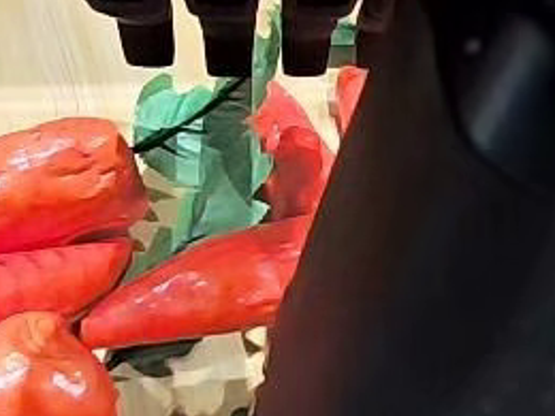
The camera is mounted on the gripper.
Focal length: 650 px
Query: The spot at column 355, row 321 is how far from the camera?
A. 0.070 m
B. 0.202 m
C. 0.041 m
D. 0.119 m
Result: A.
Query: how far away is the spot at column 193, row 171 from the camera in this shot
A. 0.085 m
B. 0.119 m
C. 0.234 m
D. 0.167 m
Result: C.
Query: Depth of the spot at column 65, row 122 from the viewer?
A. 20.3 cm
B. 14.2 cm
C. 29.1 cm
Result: A.
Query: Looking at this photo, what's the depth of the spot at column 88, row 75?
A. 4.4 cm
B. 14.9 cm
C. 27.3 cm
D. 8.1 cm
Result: C.
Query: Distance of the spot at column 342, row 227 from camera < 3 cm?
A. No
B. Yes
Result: A.
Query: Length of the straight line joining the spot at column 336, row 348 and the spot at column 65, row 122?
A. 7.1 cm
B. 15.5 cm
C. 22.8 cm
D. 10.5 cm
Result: B.
